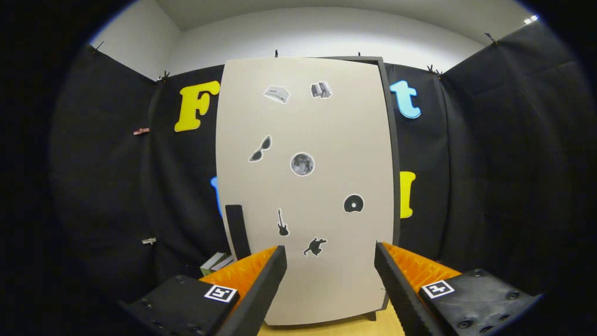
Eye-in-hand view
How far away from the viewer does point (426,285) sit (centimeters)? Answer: 6.5 centimeters from the camera.
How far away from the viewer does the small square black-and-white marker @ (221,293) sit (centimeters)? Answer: 6.8 centimeters from the camera.
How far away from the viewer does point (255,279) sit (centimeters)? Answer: 9.5 centimeters from the camera.
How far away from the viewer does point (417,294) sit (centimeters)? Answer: 6.1 centimeters from the camera.
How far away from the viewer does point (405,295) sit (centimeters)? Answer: 6.4 centimeters from the camera.
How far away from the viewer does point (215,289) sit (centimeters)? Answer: 7.0 centimeters from the camera.
